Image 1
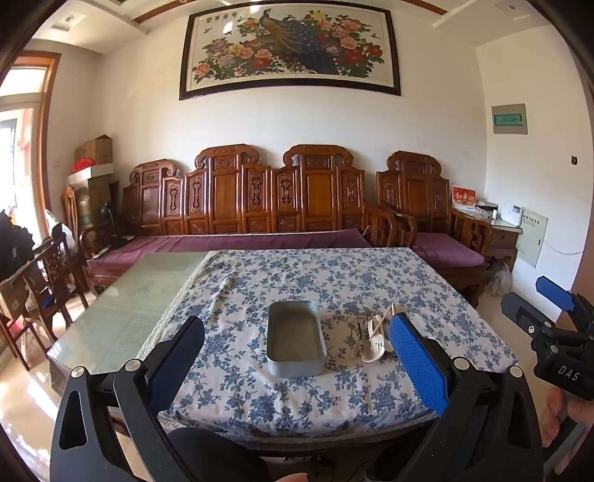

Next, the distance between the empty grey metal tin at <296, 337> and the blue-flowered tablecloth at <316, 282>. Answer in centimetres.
approx. 28.1 cm
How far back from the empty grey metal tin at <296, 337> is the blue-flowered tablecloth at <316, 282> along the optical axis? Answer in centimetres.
approx. 25.0 cm
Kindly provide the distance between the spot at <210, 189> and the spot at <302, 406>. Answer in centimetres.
approx. 165.0 cm
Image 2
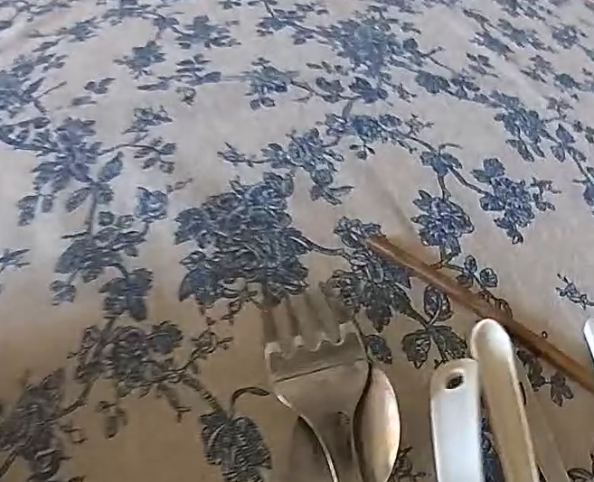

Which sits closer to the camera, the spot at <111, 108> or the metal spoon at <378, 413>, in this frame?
the metal spoon at <378, 413>
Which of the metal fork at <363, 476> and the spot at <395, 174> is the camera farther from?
the spot at <395, 174>
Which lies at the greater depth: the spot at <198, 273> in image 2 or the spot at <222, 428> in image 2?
the spot at <198, 273> in image 2
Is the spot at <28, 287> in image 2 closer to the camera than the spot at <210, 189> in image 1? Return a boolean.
true
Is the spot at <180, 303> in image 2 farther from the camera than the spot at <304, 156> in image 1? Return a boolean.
false
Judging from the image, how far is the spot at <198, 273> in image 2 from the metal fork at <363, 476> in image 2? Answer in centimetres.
approx. 9.2 cm
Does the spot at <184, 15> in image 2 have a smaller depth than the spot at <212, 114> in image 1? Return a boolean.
true
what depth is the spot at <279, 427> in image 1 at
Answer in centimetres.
approx. 32.4 cm
